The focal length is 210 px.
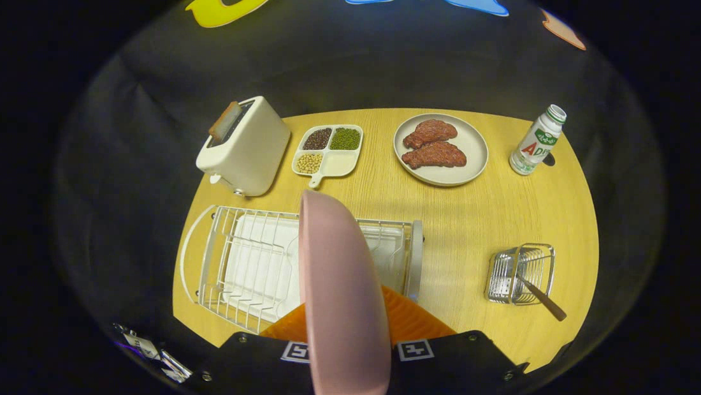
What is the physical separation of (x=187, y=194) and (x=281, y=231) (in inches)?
27.01

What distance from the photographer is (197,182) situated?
77.2 cm

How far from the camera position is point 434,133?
16.25 inches

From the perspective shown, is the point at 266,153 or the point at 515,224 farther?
the point at 266,153

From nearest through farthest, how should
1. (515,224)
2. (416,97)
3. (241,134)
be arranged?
1. (515,224)
2. (241,134)
3. (416,97)

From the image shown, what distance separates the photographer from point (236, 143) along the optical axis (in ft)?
1.140

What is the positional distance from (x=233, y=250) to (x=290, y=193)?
0.199m

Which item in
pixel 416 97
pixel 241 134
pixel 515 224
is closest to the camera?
pixel 515 224

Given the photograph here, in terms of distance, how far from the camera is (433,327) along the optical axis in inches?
2.89

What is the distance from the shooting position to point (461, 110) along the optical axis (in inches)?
18.35

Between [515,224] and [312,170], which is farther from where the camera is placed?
[312,170]

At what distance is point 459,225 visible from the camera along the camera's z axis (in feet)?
1.066

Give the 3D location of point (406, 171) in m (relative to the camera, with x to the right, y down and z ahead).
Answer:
(0.110, -0.059, 0.402)

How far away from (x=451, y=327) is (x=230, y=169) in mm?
509

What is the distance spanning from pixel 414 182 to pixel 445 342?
354 millimetres

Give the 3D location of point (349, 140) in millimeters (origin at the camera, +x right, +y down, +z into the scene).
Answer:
(-3, -152, 466)

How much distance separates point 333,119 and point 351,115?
0.167 feet

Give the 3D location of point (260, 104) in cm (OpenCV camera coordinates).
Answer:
(-20.5, -24.2, 40.1)

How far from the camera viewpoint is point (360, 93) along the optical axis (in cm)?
48.9

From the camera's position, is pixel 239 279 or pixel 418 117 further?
pixel 418 117

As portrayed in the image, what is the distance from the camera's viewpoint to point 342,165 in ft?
1.430

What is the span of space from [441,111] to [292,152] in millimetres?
413

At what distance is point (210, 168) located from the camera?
1.117 feet
